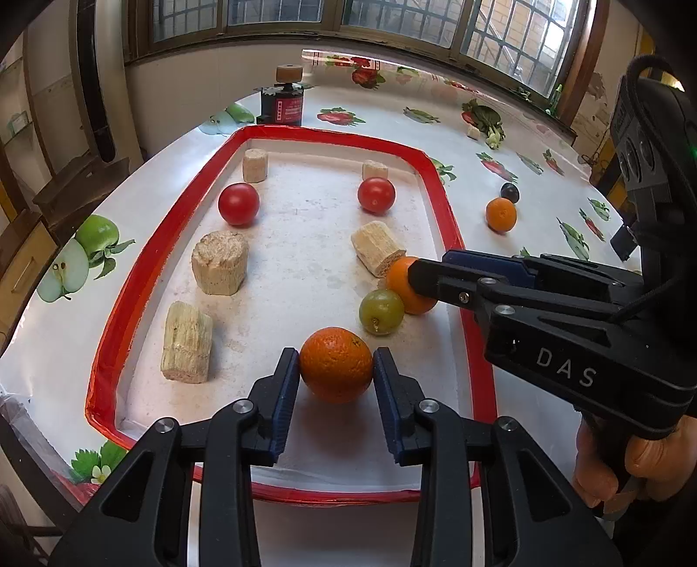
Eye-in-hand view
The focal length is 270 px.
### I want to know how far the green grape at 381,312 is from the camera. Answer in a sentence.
It's about 0.141 metres away.

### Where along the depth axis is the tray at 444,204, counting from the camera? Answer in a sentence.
That's 0.208 metres.

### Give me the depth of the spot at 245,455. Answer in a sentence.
It's roughly 0.063 metres from the lens.

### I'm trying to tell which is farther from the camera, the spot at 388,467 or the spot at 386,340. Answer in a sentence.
The spot at 386,340 is farther.

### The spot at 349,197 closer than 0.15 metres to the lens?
no

